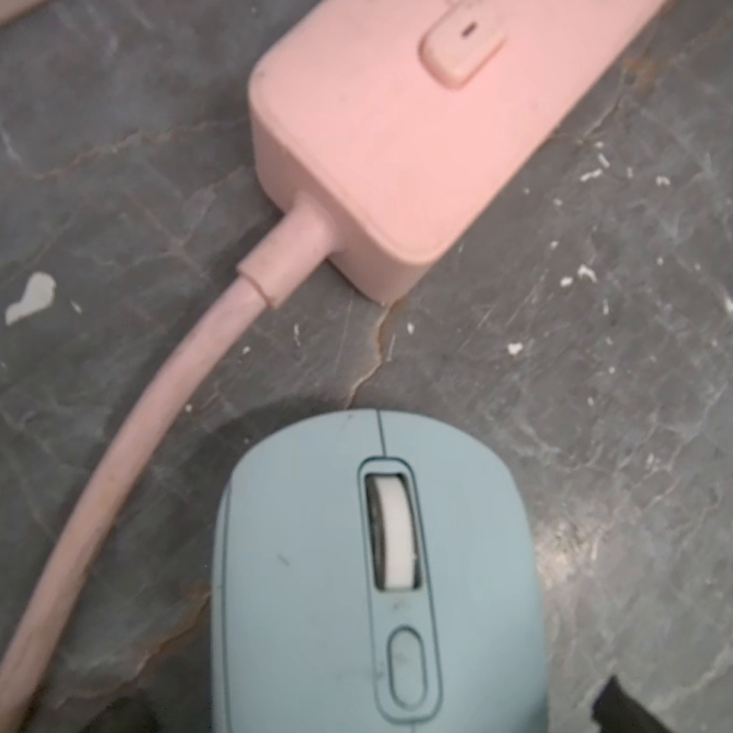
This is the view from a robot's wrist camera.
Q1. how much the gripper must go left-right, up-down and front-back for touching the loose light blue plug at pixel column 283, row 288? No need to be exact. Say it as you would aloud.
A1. not in view

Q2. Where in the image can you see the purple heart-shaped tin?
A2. can't see any purple heart-shaped tin

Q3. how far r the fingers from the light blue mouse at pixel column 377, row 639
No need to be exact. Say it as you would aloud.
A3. one inch

